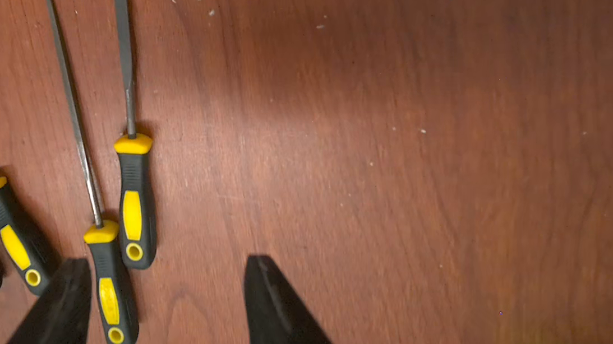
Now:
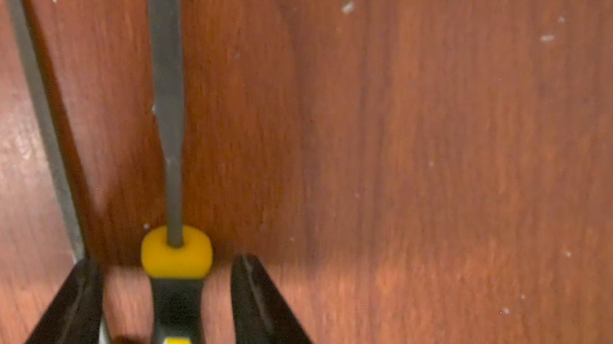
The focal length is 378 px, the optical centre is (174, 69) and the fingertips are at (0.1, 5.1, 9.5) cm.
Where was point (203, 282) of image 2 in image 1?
[146, 156]
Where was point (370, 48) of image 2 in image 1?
[226, 33]
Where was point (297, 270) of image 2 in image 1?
[204, 167]
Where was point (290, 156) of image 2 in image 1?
[192, 94]
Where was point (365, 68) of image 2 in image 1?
[225, 44]
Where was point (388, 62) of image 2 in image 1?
[236, 41]
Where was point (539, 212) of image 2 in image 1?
[343, 133]
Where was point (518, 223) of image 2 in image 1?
[332, 140]
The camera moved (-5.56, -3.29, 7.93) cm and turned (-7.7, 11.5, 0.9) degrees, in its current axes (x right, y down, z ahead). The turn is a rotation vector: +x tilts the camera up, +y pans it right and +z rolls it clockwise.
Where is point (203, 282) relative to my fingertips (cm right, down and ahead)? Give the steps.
Match in image 1: (146, 156)
Lens distortion: small
Corrected for the turn = (146, 156) rotated by (7.7, -11.5, -0.9) degrees = (70, 107)
Shift in y = 107 - 282 = -175 px
Pixels from centre = 107 - 69 = 38 px
Depth = (focal length × move down - pixels from centre × move ahead) / shift = (378 × (-3.29) - 38 × 7.93) / (-175) = (-1243.62 - 301.34) / (-175) = -1544.96 / (-175) = 8.8 cm
Right of the camera ≈ 0.7 cm
Down from the camera ≈ 4.6 cm
From the fingertips = (right, down, depth) - fingertips = (0.7, 4.6, 8.8) - (0.1, 5.1, 9.5) = (0.6, -0.5, -0.7) cm
Between the fingers? yes
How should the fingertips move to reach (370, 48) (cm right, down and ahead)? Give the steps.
Match in image 1: (226, 33)
Lens distortion: small
Corrected for the turn = (226, 33) rotated by (7.7, -11.5, -0.9) degrees = (149, -19)
Shift in x = 149 - 370 = -221 px
Pixels from centre = 149 - 174 = -25 px
Depth = (focal length × move right - pixels from centre × move ahead) / shift = (378 × (-5.56) - (-25) × 7.93) / (-221) = (-2101.68 - (-198.25)) / (-221) = -1903.43 / (-221) = 8.6 cm
Right of the camera = (x - centre x) × depth / focal length = (370 - 174) × 8.6 / 378 = 4.5 cm
Down from the camera = (y - centre y) × depth / focal length = (48 - 69) × 8.6 / 378 = -0.5 cm
From the fingertips = (right, down, depth) - fingertips = (4.5, -0.5, 8.6) - (0.1, 5.1, 9.5) = (4.4, -5.6, -0.9) cm
Between the fingers? no
